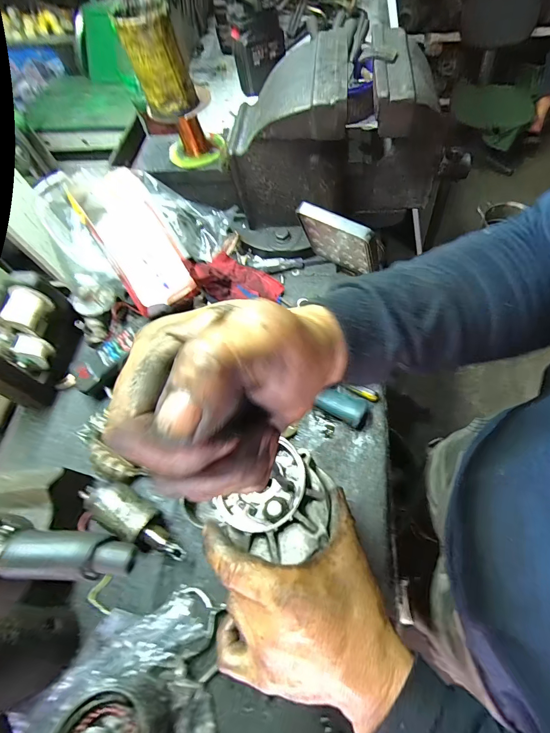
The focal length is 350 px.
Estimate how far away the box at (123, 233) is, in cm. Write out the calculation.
Endpoints: (96, 179), (172, 306)
Physical size ~ 23.4 cm
Apparent size = sqrt((172 - 96)**2 + (306 - 179)**2) = 148 px
Depth = focal length * physical size / apparent size = 350 * 23.4 / 148 = 55.3 cm
